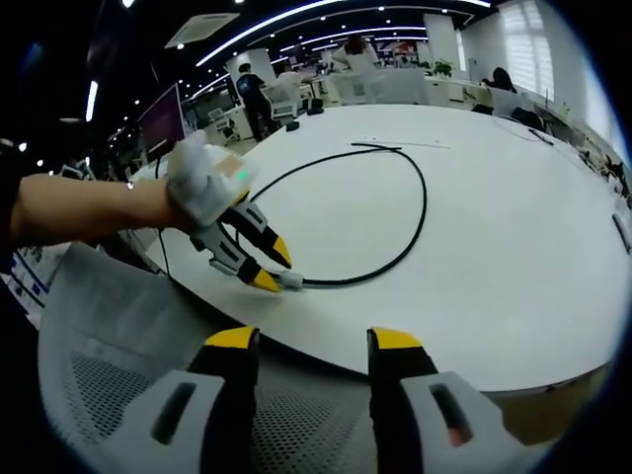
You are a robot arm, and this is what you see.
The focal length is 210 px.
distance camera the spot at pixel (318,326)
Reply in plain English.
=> Depth: 23.2 cm.
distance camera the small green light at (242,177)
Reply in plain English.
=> Depth: 16.8 cm.
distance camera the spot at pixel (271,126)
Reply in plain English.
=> Depth: 318.5 cm.
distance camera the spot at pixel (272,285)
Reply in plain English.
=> Depth: 24.5 cm.
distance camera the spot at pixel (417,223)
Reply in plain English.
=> Depth: 30.1 cm.
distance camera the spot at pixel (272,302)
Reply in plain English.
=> Depth: 27.0 cm.
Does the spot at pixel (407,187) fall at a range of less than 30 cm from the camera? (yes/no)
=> No.
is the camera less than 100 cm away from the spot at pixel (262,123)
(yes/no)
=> No.
